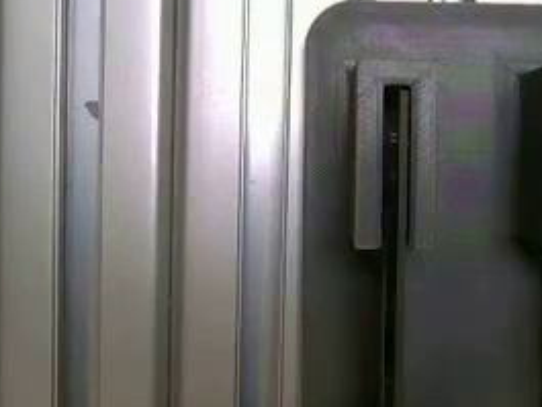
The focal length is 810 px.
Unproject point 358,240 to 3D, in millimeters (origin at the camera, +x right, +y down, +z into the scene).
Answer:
(16, 7, 146)

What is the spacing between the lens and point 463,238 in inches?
6.57

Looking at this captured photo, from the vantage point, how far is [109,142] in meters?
0.18

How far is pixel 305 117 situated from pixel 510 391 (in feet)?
0.24

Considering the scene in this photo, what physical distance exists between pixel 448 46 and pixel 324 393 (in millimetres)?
78

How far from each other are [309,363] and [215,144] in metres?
0.05

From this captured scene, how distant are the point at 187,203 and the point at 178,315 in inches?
0.99

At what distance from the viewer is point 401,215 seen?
0.15 meters

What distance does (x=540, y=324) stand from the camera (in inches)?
6.57

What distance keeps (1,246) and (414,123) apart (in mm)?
96

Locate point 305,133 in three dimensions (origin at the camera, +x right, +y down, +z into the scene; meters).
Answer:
(0.008, -0.015, 0.170)

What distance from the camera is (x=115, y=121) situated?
0.589ft

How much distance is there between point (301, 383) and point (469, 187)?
2.16 inches

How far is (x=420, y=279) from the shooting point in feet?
0.55

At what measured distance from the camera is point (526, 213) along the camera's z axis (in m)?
0.16

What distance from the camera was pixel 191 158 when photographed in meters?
0.18

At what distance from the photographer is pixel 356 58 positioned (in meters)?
0.17

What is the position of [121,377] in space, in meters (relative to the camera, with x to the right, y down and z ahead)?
(-0.033, 0.039, 0.181)
